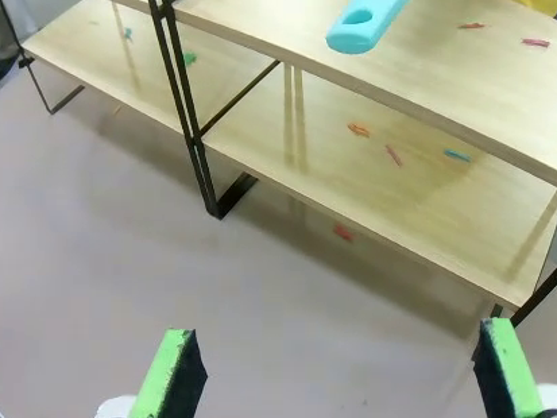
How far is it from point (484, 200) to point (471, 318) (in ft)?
0.59

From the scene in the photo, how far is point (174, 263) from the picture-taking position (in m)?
0.66

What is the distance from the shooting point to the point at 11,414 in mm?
539

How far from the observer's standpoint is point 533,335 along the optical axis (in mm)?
560

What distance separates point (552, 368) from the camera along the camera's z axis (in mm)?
531

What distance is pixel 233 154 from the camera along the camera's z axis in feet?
1.79

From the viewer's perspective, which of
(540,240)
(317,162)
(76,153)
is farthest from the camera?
(76,153)

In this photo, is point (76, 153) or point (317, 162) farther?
point (76, 153)

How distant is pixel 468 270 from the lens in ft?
1.46

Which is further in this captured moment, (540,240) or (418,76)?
(540,240)

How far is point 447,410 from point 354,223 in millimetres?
257

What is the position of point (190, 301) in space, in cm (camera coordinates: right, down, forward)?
(-11.5, 12.0, 62.6)

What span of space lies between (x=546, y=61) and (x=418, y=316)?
0.36 meters

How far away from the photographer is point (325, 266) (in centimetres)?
64.3

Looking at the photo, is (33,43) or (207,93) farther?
(33,43)

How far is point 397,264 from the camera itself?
2.085 feet

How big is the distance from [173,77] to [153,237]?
11.00 inches

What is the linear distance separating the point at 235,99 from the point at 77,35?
0.33 m

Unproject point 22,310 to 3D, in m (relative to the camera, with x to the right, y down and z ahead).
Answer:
(-0.368, 0.145, 0.627)

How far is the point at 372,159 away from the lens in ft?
1.73

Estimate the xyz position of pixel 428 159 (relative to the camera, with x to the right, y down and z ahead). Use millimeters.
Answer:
(165, -55, 524)

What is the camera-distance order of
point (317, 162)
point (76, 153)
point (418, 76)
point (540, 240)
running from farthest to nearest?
point (76, 153) > point (317, 162) > point (540, 240) > point (418, 76)

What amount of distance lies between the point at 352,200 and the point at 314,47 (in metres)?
0.18
